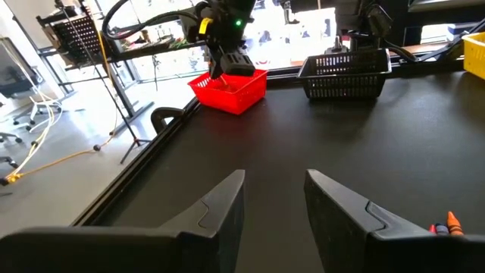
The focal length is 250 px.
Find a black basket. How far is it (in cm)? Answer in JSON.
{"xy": [342, 75], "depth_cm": 42.4}
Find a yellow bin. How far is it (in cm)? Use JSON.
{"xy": [474, 39], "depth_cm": 41.5}
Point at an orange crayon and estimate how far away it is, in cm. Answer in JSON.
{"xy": [453, 224], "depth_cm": 21.8}
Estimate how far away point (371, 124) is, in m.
0.38
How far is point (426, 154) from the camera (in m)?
0.30
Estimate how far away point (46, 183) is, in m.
2.13
